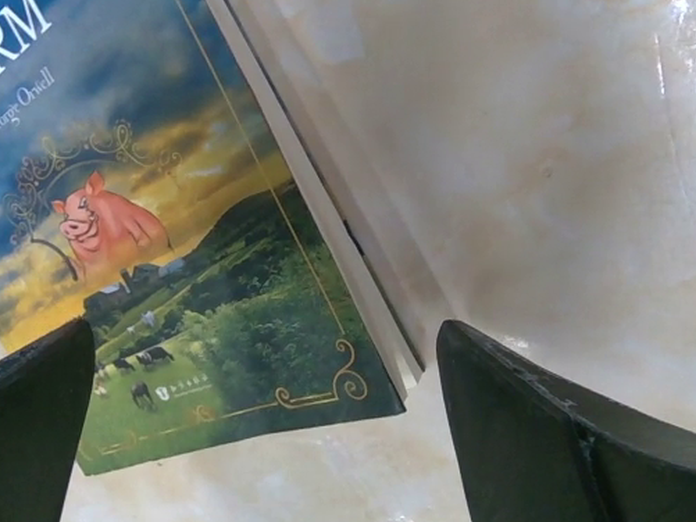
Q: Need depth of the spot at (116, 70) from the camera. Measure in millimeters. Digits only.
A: 155
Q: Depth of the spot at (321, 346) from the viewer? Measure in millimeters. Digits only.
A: 165
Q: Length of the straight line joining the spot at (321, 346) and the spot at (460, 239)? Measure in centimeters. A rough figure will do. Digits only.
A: 5
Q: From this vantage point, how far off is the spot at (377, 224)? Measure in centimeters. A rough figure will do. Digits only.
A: 16
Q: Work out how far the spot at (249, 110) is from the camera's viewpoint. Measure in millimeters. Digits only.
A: 148
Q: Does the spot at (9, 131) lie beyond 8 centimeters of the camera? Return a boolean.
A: True
